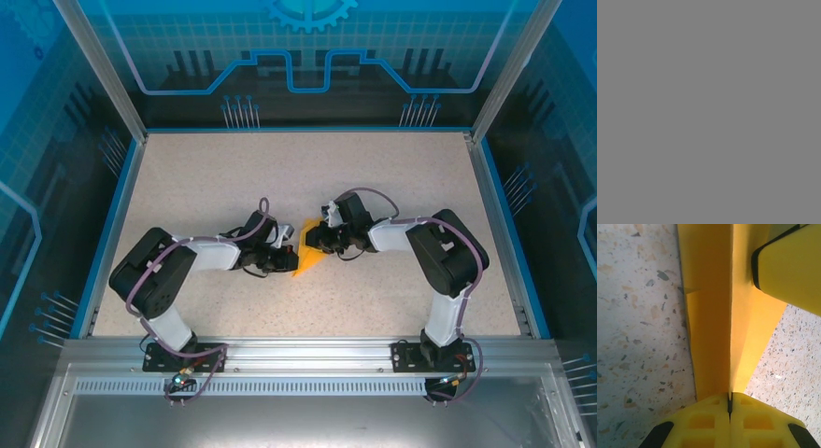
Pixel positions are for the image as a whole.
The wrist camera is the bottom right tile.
Measured from the fingertips, the plane near (712, 317) is 4.5 centimetres away.
